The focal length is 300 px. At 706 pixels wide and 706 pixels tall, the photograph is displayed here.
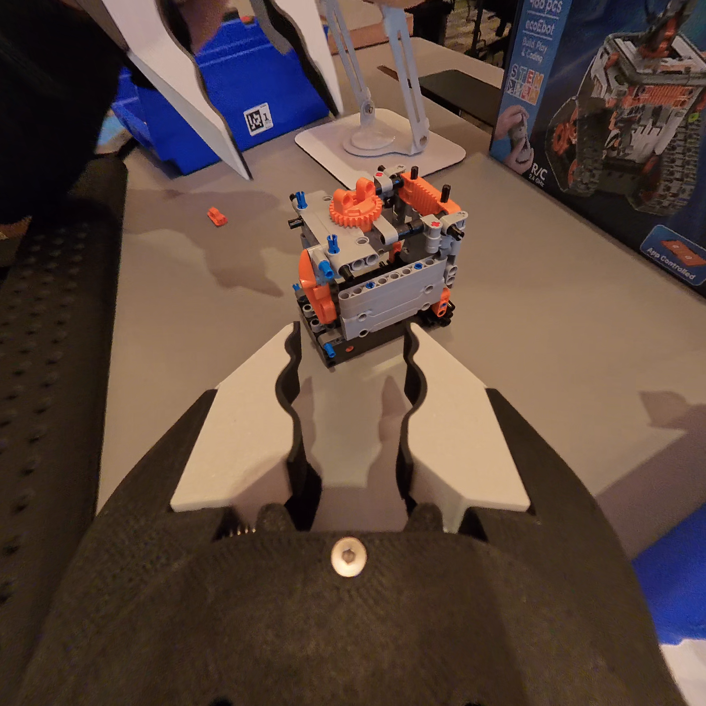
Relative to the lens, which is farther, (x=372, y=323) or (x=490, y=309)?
(x=490, y=309)

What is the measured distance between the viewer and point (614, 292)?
0.242 meters

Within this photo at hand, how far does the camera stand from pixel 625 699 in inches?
1.44

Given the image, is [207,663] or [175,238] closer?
[207,663]

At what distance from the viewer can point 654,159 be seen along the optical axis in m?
0.225

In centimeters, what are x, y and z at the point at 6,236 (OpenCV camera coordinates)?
(-53.6, -18.0, 45.8)

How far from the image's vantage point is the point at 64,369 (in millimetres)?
224

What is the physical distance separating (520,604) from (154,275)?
0.369 metres

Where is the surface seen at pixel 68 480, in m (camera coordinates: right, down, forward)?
(-0.175, 0.078, 0.182)

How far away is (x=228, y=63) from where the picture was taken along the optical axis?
371 millimetres

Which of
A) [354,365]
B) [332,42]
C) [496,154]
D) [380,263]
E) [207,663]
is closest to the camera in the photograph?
[207,663]

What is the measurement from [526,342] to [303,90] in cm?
49.4

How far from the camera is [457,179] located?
0.358 meters

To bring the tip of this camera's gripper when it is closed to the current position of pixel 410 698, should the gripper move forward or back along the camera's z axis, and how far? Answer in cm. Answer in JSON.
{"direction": "back", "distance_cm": 11.6}

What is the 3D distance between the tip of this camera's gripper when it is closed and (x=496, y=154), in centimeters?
36.6

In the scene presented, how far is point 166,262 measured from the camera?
0.317m

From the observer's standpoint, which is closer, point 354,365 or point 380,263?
point 380,263

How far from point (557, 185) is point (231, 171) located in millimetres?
409

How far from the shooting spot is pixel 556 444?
182mm

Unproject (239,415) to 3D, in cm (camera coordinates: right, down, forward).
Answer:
(-3.1, 1.7, 8.1)

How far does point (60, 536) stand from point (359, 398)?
18.7 centimetres

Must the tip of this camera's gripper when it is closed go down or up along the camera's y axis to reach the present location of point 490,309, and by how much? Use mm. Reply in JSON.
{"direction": "up", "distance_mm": 21}

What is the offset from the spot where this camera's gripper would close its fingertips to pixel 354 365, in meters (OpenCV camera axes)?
(0.001, 0.024, 0.075)

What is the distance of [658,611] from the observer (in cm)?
8.7

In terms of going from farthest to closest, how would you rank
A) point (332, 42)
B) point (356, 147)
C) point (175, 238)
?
point (332, 42) > point (356, 147) > point (175, 238)

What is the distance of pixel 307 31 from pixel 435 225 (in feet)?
0.371

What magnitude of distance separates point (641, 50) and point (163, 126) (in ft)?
1.560
